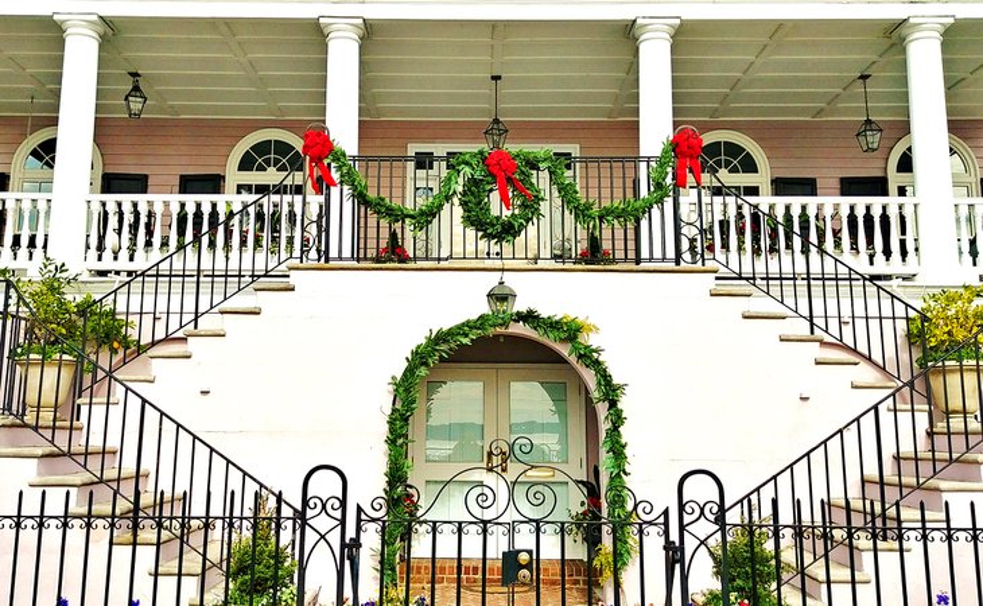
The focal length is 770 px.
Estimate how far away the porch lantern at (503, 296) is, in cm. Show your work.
Edge pixels: (501, 278), (501, 313)
Actual size: about 32.7 cm
Apparent size = 313 - 278 = 35 px
Depth = focal length * actual size / apparent size = 770 * 32.7 / 35 = 719.4 cm
